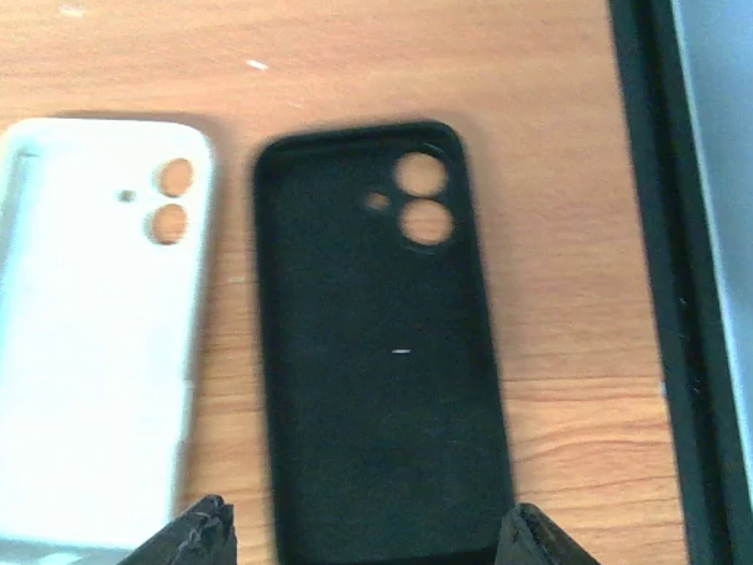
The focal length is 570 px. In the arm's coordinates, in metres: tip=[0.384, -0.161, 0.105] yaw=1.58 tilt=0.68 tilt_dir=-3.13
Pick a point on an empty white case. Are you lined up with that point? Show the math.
Empty white case: at (79, 366)
Where the gripper would land if lowered vertically: (374, 484)
Offset right in the picture ≈ -0.100 m
Offset up in the picture ≈ 0.039 m
Picture right, in the arm's axes = (cos(yaw), sin(yaw)) = (cos(1.58), sin(1.58)) = (-0.009, 1.000)
Picture up, in the arm's axes = (-sin(yaw), cos(yaw)) = (-1.000, -0.009)
Move = offset right × picture right + offset up × picture up = -0.100 × (-0.009, 1.000) + 0.039 × (-1.000, -0.009) = (-0.038, -0.100) m
New position = tip + move = (0.384, -0.161) + (-0.038, -0.100) = (0.346, -0.261) m
Distance to move = √((-0.038)² + (-0.100)²) = 0.107 m
Lined up (within 0.02 m)? 0.107 ≥ 0.02, so no
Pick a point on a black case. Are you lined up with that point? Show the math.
Black case: at (377, 353)
Where the gripper would land if lowered vertically: (374, 484)
Offset right in the picture ≈ 0.001 m
Offset up in the picture ≈ 0.042 m
Picture right, in the arm's axes = (cos(yaw), sin(yaw)) = (cos(1.58), sin(1.58)) = (-0.009, 1.000)
Picture up, in the arm's axes = (-sin(yaw), cos(yaw)) = (-1.000, -0.009)
Move = offset right × picture right + offset up × picture up = 0.001 × (-0.009, 1.000) + 0.042 × (-1.000, -0.009) = (-0.042, 0.001) m
New position = tip + move = (0.384, -0.161) + (-0.042, 0.001) = (0.342, -0.160) m
Distance to move = √((-0.042)² + 0.001²) = 0.042 m
Lined up (within 0.02 m)? 0.042 ≥ 0.02, so no
